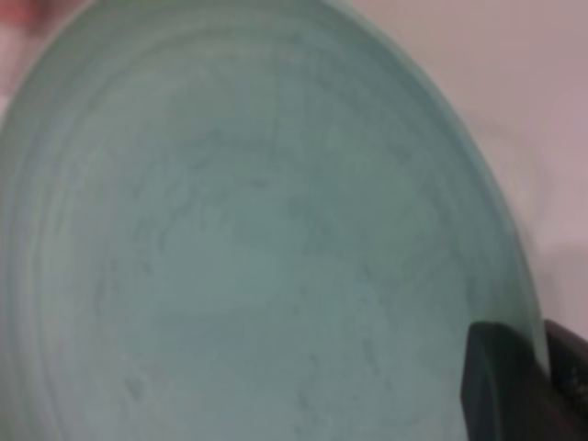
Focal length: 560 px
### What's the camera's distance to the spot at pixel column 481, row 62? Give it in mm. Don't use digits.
two hundred thirty millimetres

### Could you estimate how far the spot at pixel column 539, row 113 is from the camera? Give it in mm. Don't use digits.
two hundred twenty-two millimetres

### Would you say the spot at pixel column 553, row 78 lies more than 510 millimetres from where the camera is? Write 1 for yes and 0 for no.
0

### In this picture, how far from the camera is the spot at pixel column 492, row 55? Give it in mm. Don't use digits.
two hundred twenty-nine millimetres

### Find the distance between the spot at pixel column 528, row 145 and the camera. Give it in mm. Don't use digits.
two hundred twenty-one millimetres

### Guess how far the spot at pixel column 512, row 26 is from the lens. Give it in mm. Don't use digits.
two hundred twenty-six millimetres

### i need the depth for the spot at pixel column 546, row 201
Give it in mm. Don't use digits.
two hundred sixteen millimetres

